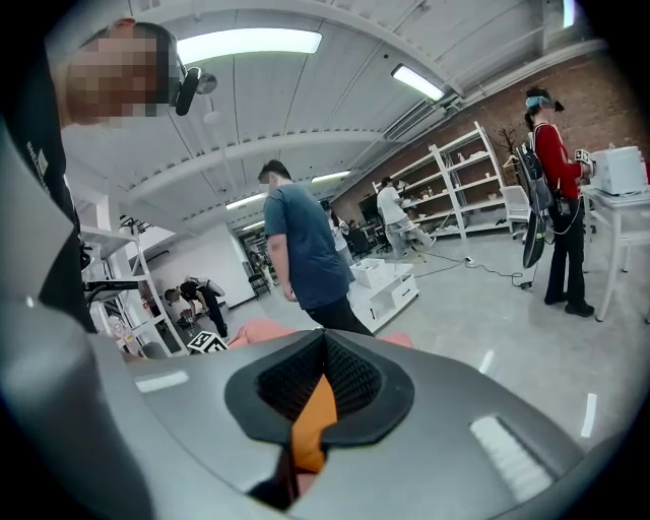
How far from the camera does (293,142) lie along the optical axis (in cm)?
218.0

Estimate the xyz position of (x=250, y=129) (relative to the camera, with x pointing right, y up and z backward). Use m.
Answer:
(-1.061, 1.759, -1.701)

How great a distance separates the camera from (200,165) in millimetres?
1639

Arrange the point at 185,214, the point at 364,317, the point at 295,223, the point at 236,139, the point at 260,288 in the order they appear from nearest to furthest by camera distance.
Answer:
the point at 295,223 < the point at 364,317 < the point at 236,139 < the point at 185,214 < the point at 260,288

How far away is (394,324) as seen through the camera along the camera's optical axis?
1.426 metres

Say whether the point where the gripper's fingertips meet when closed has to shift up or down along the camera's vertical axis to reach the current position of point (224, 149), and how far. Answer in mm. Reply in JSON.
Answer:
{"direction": "up", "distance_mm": 1505}

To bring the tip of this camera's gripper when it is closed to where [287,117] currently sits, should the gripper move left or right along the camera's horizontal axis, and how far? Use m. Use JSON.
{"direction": "left", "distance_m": 0.535}

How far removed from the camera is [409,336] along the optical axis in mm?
1188

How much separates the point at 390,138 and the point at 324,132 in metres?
1.691

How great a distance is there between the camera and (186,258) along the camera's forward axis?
3.624m

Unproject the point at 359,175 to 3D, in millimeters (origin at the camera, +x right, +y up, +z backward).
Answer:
(1217, 2832, -5143)

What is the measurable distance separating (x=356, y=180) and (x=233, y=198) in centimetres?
418.1

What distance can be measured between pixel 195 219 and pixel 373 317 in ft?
14.543

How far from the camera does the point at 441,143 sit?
100.44 inches

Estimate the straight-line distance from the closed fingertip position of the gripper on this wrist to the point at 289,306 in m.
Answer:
3.214

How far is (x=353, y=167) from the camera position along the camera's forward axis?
4.539m

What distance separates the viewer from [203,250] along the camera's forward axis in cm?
385.6

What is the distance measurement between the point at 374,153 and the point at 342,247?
358.1cm

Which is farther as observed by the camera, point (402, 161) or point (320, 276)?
point (402, 161)

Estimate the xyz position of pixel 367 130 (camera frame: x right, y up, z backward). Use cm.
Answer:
(91.1, 268.1, -276.6)

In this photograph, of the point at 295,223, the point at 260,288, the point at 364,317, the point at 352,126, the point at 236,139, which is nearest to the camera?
the point at 295,223

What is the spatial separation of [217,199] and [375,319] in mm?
4051

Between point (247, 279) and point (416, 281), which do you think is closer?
point (416, 281)

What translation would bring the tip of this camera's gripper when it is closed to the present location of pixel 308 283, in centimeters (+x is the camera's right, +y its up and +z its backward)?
(-8.2, -10.5, -68.1)

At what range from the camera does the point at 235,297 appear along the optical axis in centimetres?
421.8

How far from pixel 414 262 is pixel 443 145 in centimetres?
279.9

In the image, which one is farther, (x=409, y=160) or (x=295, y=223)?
(x=409, y=160)
